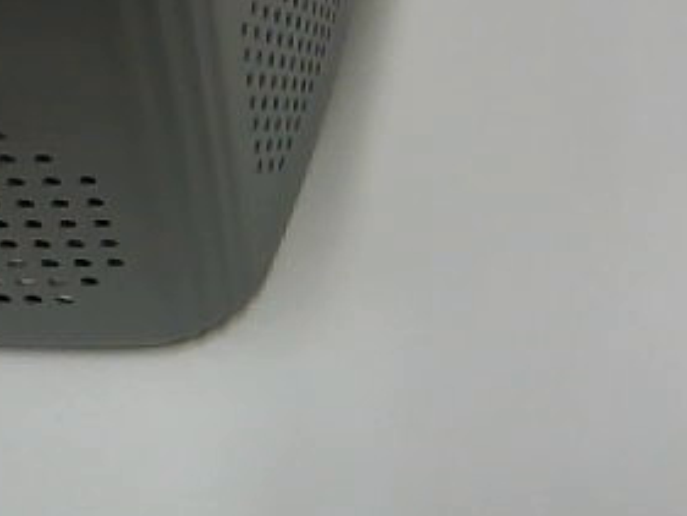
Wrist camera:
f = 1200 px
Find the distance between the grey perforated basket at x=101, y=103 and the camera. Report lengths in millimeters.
Looks like 325mm.
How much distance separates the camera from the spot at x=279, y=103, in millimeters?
It's roughly 415mm from the lens.
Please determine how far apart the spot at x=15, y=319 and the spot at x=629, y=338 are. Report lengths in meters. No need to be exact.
My estimate is 0.21m.
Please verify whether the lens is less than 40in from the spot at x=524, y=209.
Yes.
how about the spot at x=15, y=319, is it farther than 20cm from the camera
Yes.
